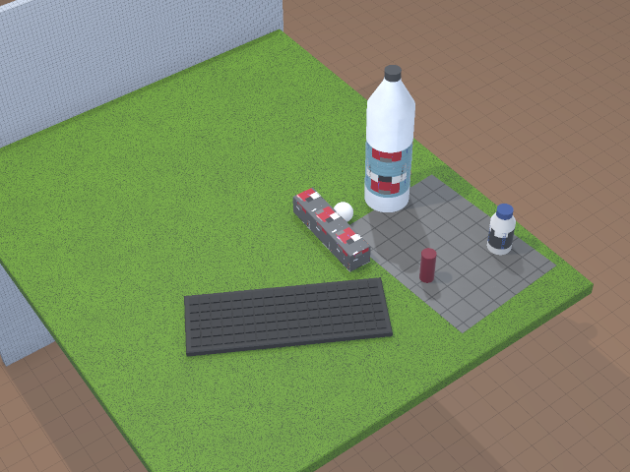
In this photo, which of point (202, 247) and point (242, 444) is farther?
point (202, 247)

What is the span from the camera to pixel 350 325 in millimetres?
1828

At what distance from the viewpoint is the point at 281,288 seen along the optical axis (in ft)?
6.217

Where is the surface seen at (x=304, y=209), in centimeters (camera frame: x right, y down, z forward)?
(-2.0, -5.0, 199.7)

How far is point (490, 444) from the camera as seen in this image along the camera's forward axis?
95.42 inches

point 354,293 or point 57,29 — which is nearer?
point 354,293

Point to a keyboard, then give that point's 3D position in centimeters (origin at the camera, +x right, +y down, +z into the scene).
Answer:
(285, 317), at (-5.1, 14.3, 184.4)

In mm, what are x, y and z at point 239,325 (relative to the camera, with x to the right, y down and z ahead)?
(-131, 157, 1832)

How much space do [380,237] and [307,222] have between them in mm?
142

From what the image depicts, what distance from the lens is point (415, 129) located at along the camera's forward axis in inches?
126.34

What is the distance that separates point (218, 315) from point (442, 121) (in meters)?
1.573

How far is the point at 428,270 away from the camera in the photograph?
189.3 cm

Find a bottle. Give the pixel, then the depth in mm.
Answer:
(389, 144), 1919 mm

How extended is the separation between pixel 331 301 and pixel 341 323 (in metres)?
0.053

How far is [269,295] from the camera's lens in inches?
74.01

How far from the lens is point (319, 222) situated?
1968mm

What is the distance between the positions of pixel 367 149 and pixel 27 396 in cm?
112.1

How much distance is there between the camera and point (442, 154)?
3126 mm

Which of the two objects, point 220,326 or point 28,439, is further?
point 28,439
